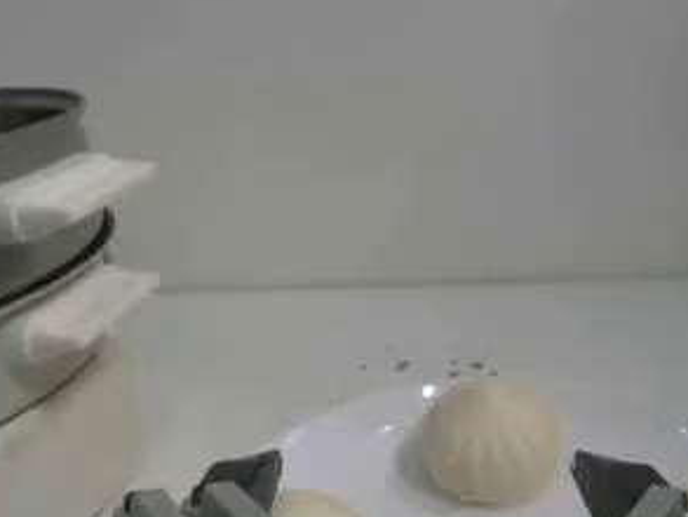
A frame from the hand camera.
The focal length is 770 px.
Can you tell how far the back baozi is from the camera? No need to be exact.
39 centimetres.
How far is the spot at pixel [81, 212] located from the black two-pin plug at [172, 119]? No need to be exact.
I can't answer that: there isn't a black two-pin plug in the photo.
